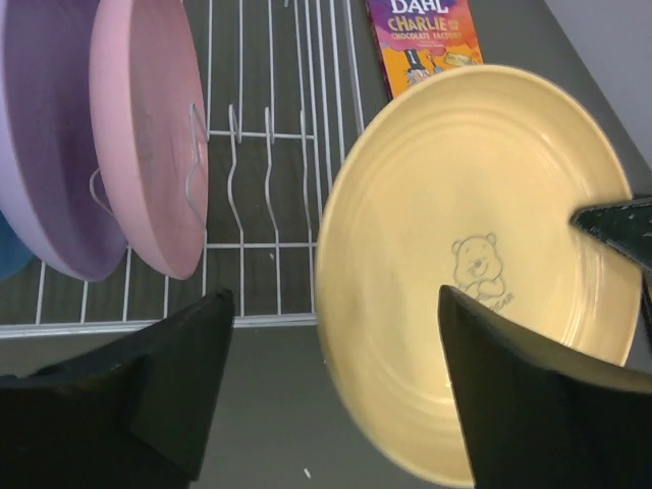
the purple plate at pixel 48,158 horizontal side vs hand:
left
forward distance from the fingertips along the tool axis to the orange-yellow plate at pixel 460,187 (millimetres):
73
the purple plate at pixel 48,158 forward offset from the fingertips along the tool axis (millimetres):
89
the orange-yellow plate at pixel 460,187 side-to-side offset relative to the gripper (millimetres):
65 right
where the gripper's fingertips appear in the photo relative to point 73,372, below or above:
above
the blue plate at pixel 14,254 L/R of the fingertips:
left
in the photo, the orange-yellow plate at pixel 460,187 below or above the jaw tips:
above
